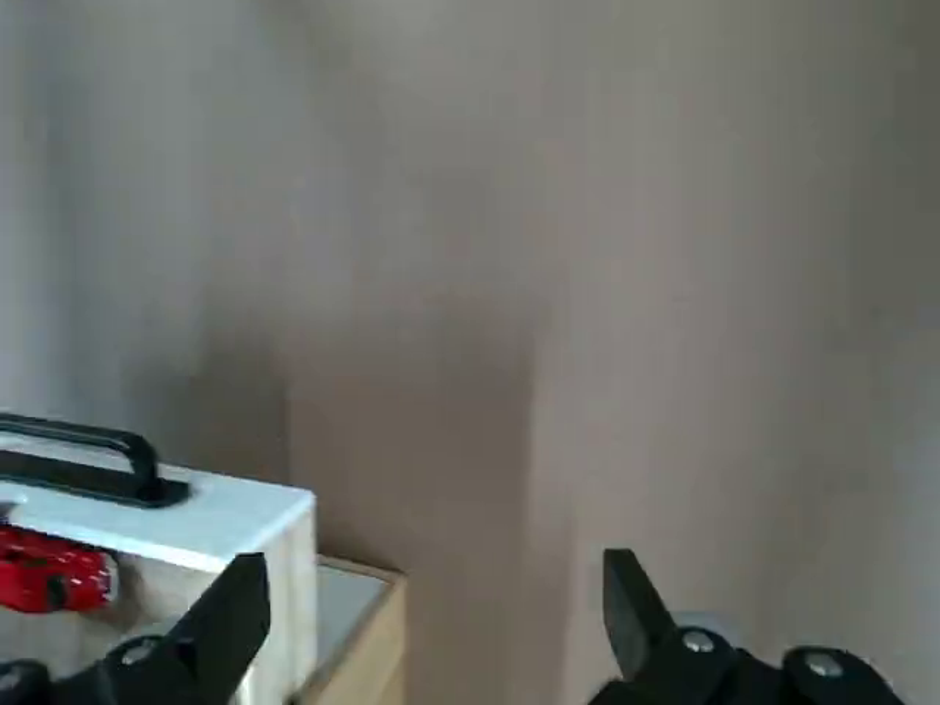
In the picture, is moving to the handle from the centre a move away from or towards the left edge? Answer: towards
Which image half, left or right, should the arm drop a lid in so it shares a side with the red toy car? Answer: left
